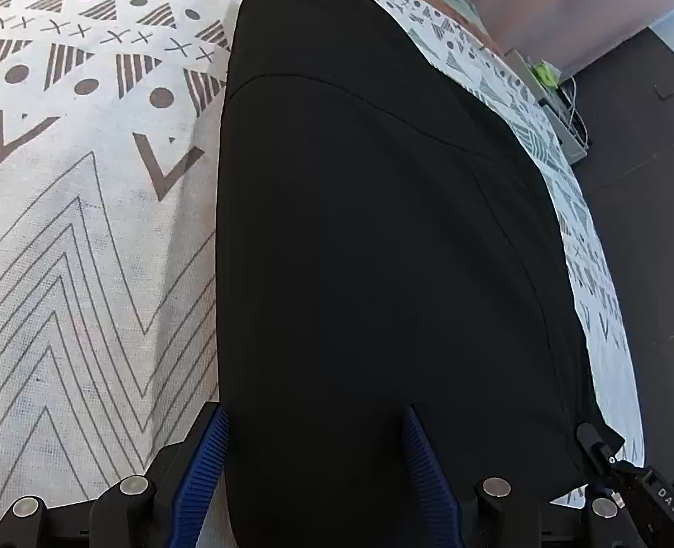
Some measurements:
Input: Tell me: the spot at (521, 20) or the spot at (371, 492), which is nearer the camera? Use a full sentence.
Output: Between the spot at (521, 20) and the spot at (371, 492), the one closer to the camera is the spot at (371, 492).
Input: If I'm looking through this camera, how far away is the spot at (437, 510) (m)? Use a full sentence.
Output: From the lens, the spot at (437, 510) is about 0.08 meters away.
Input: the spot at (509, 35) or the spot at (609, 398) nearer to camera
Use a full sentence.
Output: The spot at (509, 35) and the spot at (609, 398) differ in depth, and the closer of them is the spot at (609, 398).
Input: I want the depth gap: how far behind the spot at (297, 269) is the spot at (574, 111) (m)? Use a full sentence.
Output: With the spot at (297, 269) set to zero depth, the spot at (574, 111) sits at 1.22 meters.
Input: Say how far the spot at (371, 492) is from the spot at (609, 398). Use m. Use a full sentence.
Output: The actual distance between the spot at (371, 492) and the spot at (609, 398) is close to 0.43 meters.
